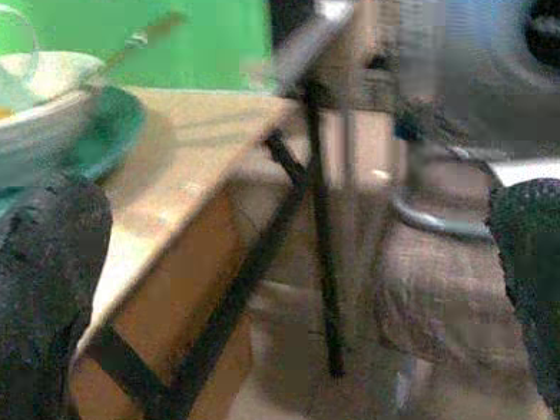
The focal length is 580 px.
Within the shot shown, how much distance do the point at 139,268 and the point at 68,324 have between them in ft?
0.685

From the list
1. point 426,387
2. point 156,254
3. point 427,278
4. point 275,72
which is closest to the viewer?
point 156,254

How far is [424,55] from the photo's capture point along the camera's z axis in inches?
28.12

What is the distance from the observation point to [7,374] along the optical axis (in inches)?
2.58

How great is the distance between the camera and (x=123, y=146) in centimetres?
33.6

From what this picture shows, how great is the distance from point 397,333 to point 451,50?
35.2 centimetres

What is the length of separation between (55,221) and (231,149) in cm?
31.3

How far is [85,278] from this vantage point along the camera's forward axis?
89 mm

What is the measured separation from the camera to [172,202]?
0.337 m

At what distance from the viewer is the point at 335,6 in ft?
2.384

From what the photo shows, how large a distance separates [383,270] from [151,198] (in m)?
0.439

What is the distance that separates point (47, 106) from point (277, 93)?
8.24 inches

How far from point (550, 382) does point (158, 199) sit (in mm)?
281

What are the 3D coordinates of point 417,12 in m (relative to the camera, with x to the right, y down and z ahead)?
(0.169, -0.244, 0.695)

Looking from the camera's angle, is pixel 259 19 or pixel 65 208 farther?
pixel 259 19

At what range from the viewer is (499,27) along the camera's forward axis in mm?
641

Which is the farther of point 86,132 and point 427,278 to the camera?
point 427,278

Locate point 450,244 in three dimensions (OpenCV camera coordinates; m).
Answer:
(0.213, 0.042, 0.736)

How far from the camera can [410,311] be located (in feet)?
2.326

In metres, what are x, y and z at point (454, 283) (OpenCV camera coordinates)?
(0.200, 0.083, 0.677)

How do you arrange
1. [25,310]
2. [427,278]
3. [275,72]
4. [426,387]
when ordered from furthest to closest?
[426,387]
[427,278]
[275,72]
[25,310]

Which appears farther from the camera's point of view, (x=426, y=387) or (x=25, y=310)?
(x=426, y=387)

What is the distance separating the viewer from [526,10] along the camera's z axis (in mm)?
622
